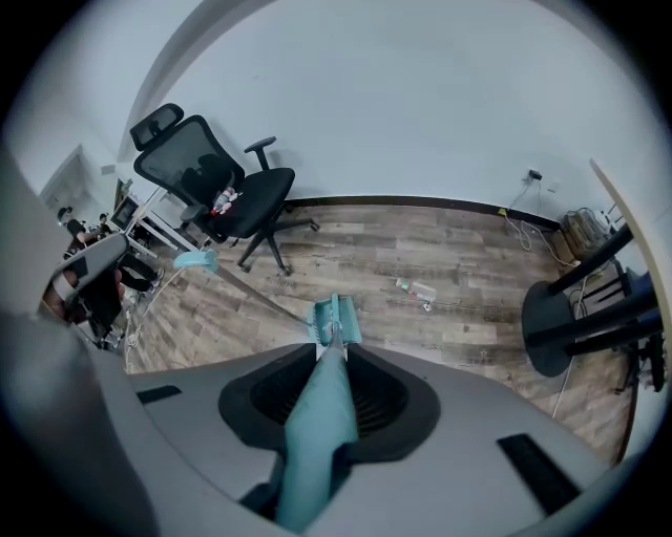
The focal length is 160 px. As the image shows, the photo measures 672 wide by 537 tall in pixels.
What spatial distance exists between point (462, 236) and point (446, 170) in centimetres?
42.2

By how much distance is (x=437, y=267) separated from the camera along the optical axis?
79.6 cm

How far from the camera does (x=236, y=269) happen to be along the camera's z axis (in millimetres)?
1183

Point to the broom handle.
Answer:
[314,419]

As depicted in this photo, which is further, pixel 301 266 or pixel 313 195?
pixel 313 195

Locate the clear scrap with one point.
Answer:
[419, 288]

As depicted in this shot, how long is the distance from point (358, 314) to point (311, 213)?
2.908ft

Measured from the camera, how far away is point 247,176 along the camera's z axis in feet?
3.138

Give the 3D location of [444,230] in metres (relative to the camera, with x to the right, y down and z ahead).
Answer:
(0.714, -0.237, 0.890)

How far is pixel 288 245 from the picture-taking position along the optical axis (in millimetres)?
1145

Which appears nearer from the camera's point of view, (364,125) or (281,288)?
(364,125)

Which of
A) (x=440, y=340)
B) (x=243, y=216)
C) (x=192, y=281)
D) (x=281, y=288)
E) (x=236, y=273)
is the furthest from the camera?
(x=192, y=281)

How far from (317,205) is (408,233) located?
0.763 metres

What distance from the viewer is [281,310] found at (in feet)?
1.621

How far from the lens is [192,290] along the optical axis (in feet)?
4.036

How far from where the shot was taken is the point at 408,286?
31.24 inches

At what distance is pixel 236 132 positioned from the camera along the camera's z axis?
0.780m

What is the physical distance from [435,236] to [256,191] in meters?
1.116

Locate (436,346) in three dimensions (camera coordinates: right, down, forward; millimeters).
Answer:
(479, 377, 622)
